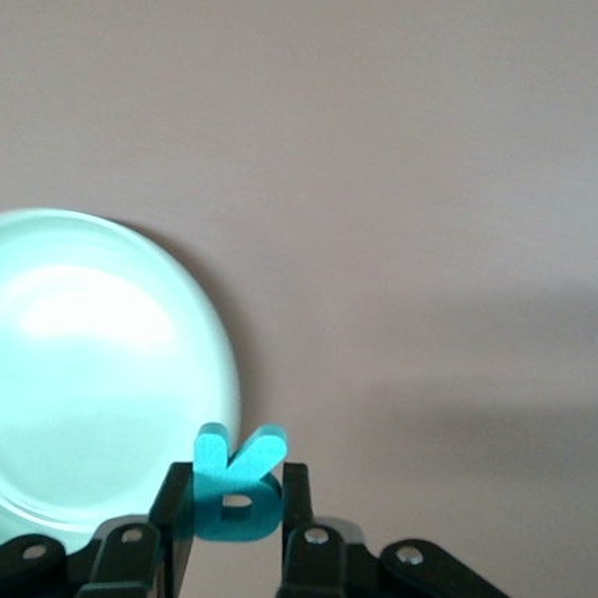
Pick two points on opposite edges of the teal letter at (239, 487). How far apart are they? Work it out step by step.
True span ≈ 2.8 cm
Edge pixels: (238, 542), (240, 447)
Span in the image = √((240 − 238)² + (542 − 447)²) = 95 px
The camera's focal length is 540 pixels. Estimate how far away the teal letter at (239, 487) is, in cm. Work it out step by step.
Distance = focal length × true span / span in the image = 540 × 2.8 / 95 = 15.9 cm
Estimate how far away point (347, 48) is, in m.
0.288
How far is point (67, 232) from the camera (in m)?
0.294
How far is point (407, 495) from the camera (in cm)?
29.1
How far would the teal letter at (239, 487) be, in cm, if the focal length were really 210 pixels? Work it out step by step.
Distance = focal length × true span / span in the image = 210 × 2.8 / 95 = 6.2 cm
